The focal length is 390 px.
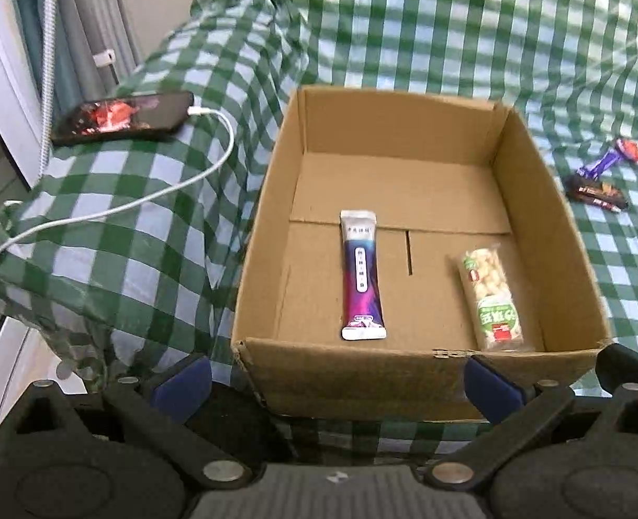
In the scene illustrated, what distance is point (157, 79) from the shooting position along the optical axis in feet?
1.414

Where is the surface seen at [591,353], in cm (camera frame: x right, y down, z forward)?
(20.0, 6.9, 22.9)

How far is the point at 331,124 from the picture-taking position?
0.492 meters

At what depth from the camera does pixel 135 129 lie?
13.67 inches

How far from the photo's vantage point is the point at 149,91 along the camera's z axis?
0.409 metres

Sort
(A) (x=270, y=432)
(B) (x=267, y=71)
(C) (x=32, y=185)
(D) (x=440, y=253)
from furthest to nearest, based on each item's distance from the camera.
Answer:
(C) (x=32, y=185) > (B) (x=267, y=71) > (D) (x=440, y=253) > (A) (x=270, y=432)

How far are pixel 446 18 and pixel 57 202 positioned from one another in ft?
2.301

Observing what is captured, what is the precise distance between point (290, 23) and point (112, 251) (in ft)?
1.858

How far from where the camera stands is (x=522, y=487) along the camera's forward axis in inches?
1.94

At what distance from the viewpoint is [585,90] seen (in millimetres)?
610

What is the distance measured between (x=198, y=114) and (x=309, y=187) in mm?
170

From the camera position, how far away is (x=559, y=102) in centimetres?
62.7

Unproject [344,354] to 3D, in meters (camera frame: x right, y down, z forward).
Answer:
(0.016, 0.061, 0.244)

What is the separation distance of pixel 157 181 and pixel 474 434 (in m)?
0.391

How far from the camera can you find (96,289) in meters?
0.264

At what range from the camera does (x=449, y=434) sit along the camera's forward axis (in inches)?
13.39

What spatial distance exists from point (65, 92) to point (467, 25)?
2.812 ft

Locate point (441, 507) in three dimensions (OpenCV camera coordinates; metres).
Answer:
(0.018, 0.038, 0.049)

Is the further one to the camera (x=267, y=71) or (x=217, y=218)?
(x=267, y=71)

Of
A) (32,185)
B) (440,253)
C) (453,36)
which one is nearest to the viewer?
(440,253)

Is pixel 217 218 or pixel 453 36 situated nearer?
pixel 217 218

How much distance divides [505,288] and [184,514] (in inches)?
14.37
